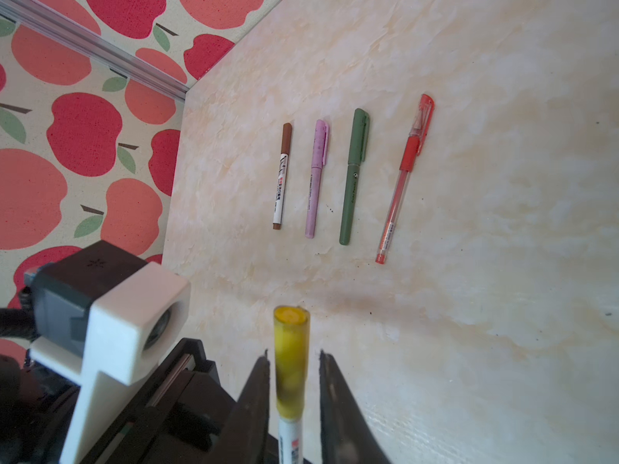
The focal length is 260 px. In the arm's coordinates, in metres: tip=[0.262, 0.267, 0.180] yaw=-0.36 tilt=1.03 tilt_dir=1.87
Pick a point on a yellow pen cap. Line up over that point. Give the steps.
Yellow pen cap: at (290, 316)
Where the gripper would land: (437, 331)
Offset right in the image ≈ 0.013 m (measured parallel to the ground, though from here the point appears left of the landing spot)
Offset up in the image ≈ 0.018 m
Image right, in the arm's axes = (cos(yaw), sin(yaw)) = (cos(-0.36), sin(-0.36)) = (0.936, -0.352)
Image up, in the arm's axes = (-sin(yaw), cos(yaw)) = (0.352, 0.936)
Move = offset right × image right + offset up × image up = 0.013 × (0.936, -0.352) + 0.018 × (0.352, 0.936) = (0.019, 0.012) m
Goal = tip + move = (0.262, 0.267) + (0.019, 0.012) = (0.281, 0.279) m
Length of the move = √(0.019² + 0.012²) = 0.022 m
Lined up already (within 0.02 m)? 0.022 ≥ 0.02, so no
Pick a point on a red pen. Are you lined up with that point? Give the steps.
Red pen: at (417, 136)
Where the gripper would land: (437, 331)
Offset right in the image ≈ 0.010 m (measured parallel to the ground, though from here the point appears left of the landing spot)
Offset up in the image ≈ 0.156 m
Image right, in the arm's axes = (cos(yaw), sin(yaw)) = (cos(-0.36), sin(-0.36)) = (0.936, -0.352)
Image up, in the arm's axes = (-sin(yaw), cos(yaw)) = (0.352, 0.936)
Move = offset right × image right + offset up × image up = 0.010 × (0.936, -0.352) + 0.156 × (0.352, 0.936) = (0.064, 0.142) m
Goal = tip + move = (0.262, 0.267) + (0.064, 0.142) = (0.326, 0.409) m
Length of the move = √(0.064² + 0.142²) = 0.156 m
Lined up (within 0.02 m)? 0.156 ≥ 0.02, so no
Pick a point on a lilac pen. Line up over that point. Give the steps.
Lilac pen: at (321, 126)
Where the gripper would land: (437, 331)
Offset right in the image ≈ -0.095 m
Offset up in the image ≈ 0.214 m
Image right, in the arm's axes = (cos(yaw), sin(yaw)) = (cos(-0.36), sin(-0.36)) = (0.936, -0.352)
Image up, in the arm's axes = (-sin(yaw), cos(yaw)) = (0.352, 0.936)
Move = offset right × image right + offset up × image up = -0.095 × (0.936, -0.352) + 0.214 × (0.352, 0.936) = (-0.014, 0.234) m
Goal = tip + move = (0.262, 0.267) + (-0.014, 0.234) = (0.248, 0.501) m
Length of the move = √((-0.014)² + 0.234²) = 0.234 m
Lined up already (within 0.02 m)? 0.234 ≥ 0.02, so no
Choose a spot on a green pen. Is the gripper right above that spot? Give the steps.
Green pen: at (360, 129)
Where the gripper would land: (437, 331)
Offset right in the image ≈ -0.044 m
Offset up in the image ≈ 0.187 m
Image right, in the arm's axes = (cos(yaw), sin(yaw)) = (cos(-0.36), sin(-0.36)) = (0.936, -0.352)
Image up, in the arm's axes = (-sin(yaw), cos(yaw)) = (0.352, 0.936)
Move = offset right × image right + offset up × image up = -0.044 × (0.936, -0.352) + 0.187 × (0.352, 0.936) = (0.025, 0.191) m
Goal = tip + move = (0.262, 0.267) + (0.025, 0.191) = (0.287, 0.458) m
Length of the move = √(0.025² + 0.191²) = 0.193 m
Lined up (within 0.02 m)? 0.193 ≥ 0.02, so no
